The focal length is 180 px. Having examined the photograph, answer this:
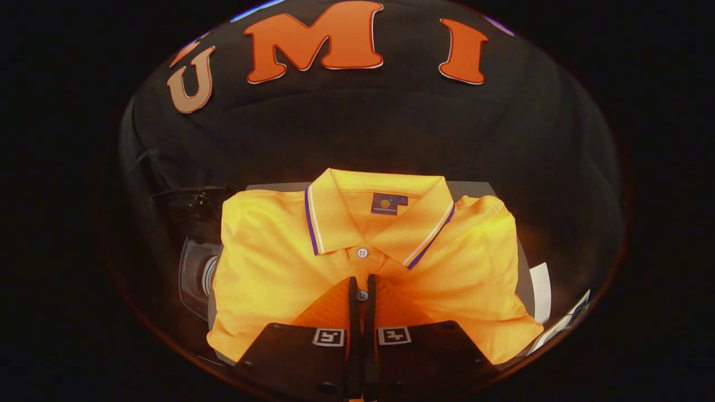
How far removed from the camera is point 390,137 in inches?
21.50

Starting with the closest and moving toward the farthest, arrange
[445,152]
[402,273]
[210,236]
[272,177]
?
1. [402,273]
2. [210,236]
3. [445,152]
4. [272,177]

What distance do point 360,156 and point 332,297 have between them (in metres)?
0.57

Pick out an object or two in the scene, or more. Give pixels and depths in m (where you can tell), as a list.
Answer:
- grey bench [475,188]
- orange polo shirt [279,268]: 0.159 m

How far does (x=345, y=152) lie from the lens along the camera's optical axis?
0.59 meters

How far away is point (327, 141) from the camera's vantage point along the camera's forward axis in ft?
1.82

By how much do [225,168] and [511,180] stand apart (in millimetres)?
1351

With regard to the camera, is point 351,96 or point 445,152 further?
point 445,152

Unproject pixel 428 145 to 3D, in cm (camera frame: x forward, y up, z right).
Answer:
(56.9, 24.9, 22.7)

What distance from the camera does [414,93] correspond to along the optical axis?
408 mm

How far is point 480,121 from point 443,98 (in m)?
0.18

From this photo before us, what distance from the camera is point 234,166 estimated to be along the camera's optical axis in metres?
0.61

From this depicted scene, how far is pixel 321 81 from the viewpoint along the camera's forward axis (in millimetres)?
372

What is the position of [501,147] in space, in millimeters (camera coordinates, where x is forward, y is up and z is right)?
(548, 284, 568)

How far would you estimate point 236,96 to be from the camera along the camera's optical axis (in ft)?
1.17

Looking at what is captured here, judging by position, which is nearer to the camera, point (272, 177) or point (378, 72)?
point (378, 72)

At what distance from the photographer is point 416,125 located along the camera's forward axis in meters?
0.51

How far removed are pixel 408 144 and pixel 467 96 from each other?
29.4cm
